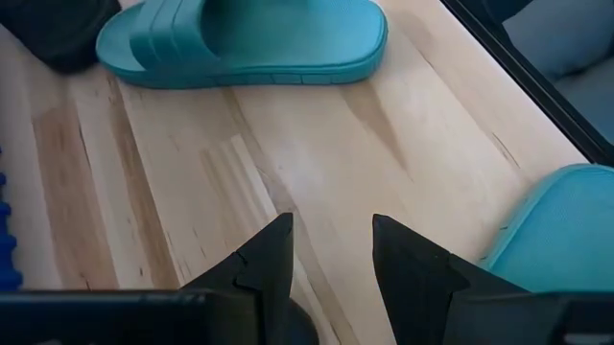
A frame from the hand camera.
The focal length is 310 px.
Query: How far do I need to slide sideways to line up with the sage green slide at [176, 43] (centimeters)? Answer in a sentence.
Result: The lateral offset of the sage green slide at [176, 43] from the gripper fingertips is 11.5cm to the left.
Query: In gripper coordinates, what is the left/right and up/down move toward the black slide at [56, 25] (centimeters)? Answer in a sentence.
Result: To line the gripper up with the black slide at [56, 25] in its own frame, it should move 25.3cm to the left and 9.0cm up.
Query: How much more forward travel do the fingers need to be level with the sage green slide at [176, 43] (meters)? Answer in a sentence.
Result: Only counting the approach direction, the sage green slide at [176, 43] is forward of the fingertip plane by 0.166m.
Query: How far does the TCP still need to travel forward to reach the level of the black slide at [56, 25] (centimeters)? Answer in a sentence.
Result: Only counting the approach direction, the black slide at [56, 25] is forward of the fingertip plane by 22.8cm.
